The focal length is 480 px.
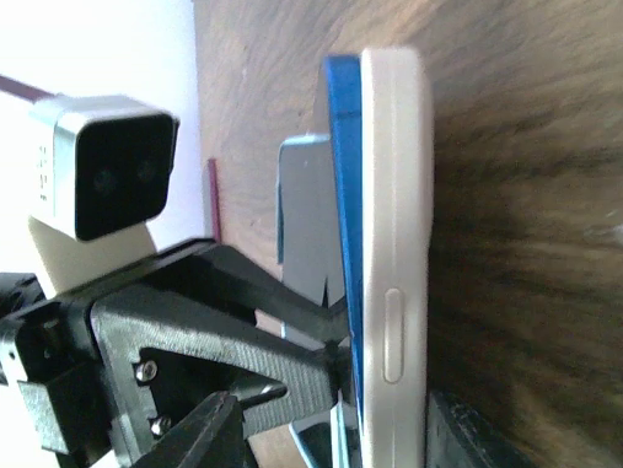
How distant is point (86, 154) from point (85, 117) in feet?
0.036

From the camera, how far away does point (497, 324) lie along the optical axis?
110 mm

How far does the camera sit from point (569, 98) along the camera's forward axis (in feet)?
0.287

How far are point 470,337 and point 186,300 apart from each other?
0.092 metres

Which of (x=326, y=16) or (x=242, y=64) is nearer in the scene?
(x=326, y=16)

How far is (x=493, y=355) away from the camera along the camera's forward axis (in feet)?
0.365

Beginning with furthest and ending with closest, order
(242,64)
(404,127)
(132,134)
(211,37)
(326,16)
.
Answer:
(211,37) → (242,64) → (326,16) → (132,134) → (404,127)

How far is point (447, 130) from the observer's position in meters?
0.125

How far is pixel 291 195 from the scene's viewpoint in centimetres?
21.8

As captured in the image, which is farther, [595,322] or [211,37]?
[211,37]

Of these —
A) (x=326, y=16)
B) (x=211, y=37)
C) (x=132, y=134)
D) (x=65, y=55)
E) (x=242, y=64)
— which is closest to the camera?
(x=132, y=134)

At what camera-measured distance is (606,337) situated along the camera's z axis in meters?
0.082

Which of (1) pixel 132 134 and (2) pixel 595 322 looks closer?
(2) pixel 595 322

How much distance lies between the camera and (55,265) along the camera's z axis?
0.553 feet

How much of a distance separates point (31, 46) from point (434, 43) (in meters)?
0.736

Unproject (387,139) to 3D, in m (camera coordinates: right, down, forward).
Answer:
(0.013, -0.016, 0.083)

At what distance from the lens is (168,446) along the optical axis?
0.070 meters

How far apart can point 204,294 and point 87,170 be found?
2.64 inches

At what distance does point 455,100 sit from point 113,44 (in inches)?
28.68

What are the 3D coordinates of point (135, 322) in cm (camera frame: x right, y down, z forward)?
(-5.5, 2.8, 15.0)

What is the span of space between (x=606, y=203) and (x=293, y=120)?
19.3cm

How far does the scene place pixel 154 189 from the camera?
0.180 metres

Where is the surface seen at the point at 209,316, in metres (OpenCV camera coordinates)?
(-0.033, 0.027, 0.155)
